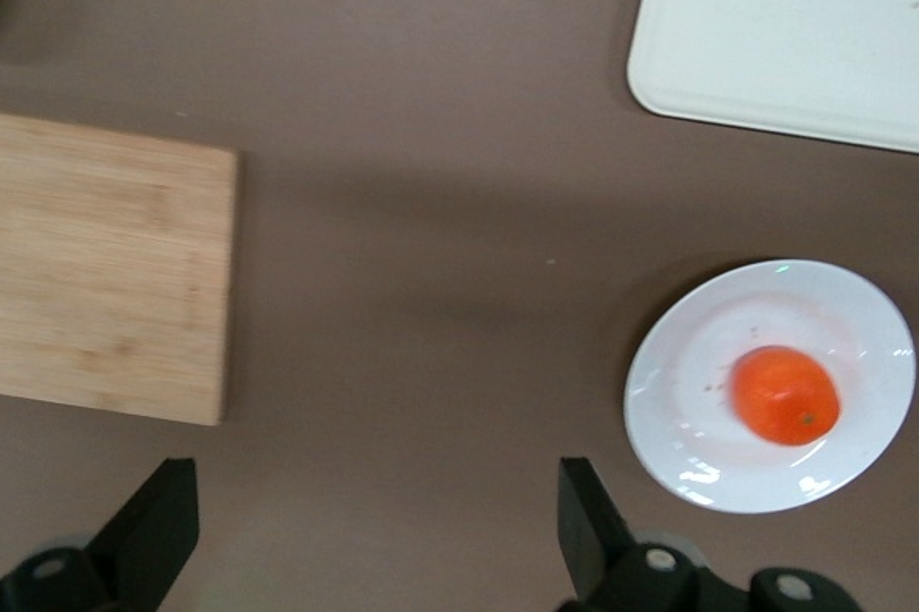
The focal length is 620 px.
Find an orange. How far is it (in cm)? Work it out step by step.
Location: (785, 396)
Endpoints: (763, 438), (804, 355)
Span in pixels = √((804 - 763)² + (438 - 355)²) = 93 px
Actual span ≈ 7.5 cm
Distance from the camera = focal length · actual span / span in pixels = 620 · 7.5 / 93 = 50.0 cm
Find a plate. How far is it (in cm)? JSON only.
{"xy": [696, 389], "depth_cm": 51.7}
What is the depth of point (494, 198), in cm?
48.1
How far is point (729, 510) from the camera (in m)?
0.530
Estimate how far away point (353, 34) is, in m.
0.450
